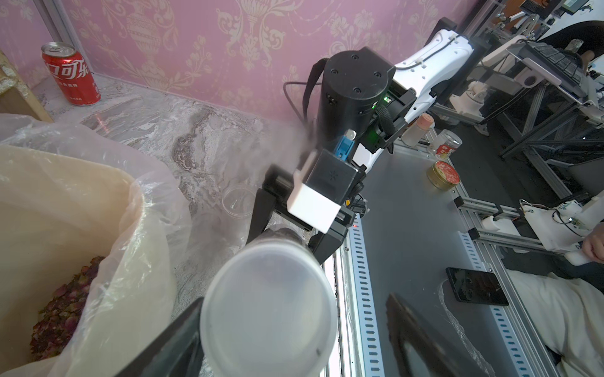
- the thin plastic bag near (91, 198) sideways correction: Left: 20.4 cm
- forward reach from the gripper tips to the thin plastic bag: 11.8 cm
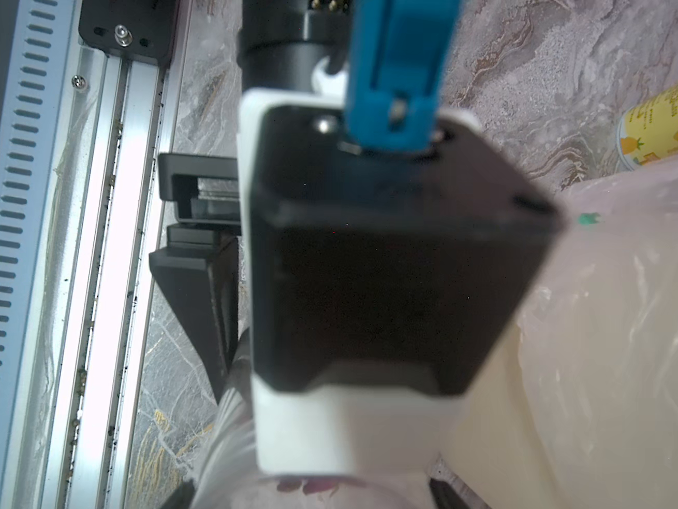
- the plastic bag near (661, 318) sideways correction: Right: 12.4 cm
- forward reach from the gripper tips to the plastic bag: 4.7 cm
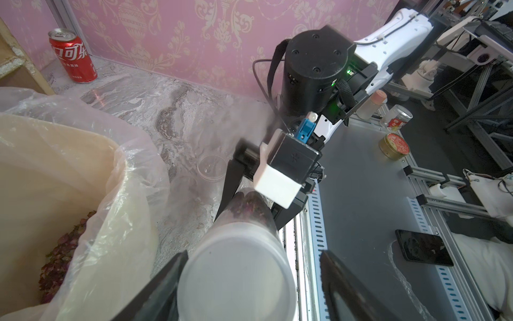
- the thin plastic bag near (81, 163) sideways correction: Left: 19.4 cm
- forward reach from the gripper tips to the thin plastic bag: 11.5 cm
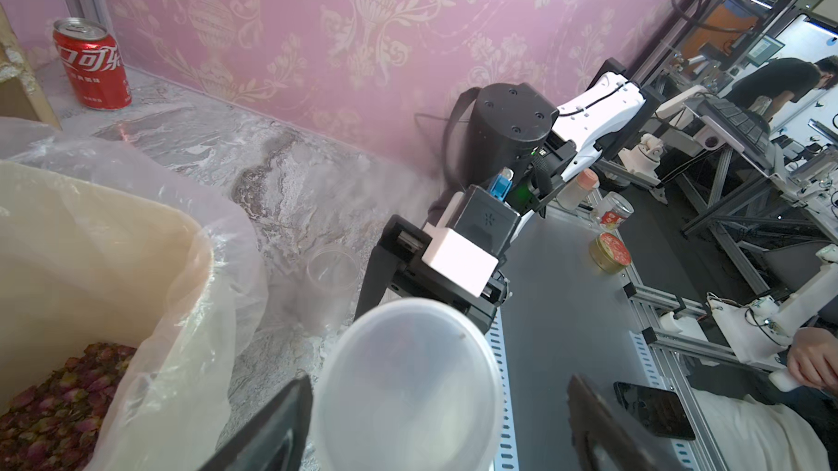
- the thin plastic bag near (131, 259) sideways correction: Left: 21.2 cm
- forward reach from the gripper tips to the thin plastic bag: 11.5 cm
